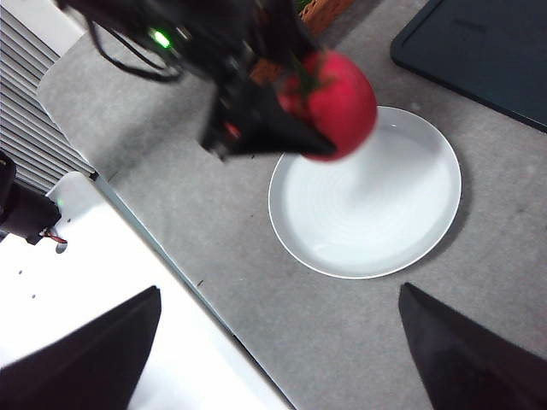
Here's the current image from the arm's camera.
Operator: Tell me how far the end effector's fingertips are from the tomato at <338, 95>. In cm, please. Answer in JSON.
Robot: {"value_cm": 18.5}
